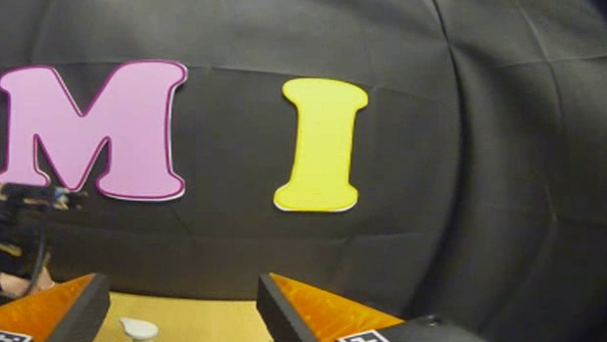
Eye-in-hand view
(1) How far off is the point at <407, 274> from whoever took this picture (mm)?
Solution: approximately 677 mm
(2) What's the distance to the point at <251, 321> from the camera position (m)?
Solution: approximately 0.514 m
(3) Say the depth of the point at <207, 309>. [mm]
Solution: approximately 536 mm
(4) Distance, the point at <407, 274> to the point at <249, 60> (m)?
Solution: approximately 0.658 m
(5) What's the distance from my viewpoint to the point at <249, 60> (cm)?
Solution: approximately 46.7 cm
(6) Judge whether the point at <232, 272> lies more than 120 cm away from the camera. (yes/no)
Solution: no
